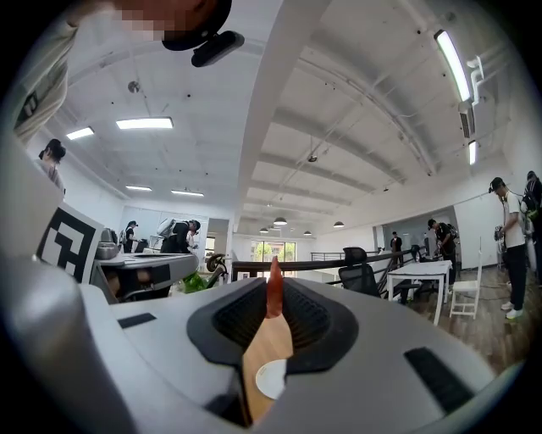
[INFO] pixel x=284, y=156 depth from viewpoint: 3.5 meters
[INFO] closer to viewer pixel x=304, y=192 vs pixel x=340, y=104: pixel x=340, y=104
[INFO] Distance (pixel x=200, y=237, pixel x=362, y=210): 7.3 meters
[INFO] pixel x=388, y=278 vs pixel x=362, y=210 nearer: pixel x=388, y=278
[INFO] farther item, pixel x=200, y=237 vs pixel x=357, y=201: pixel x=357, y=201
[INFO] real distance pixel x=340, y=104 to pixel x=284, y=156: 2.0 meters
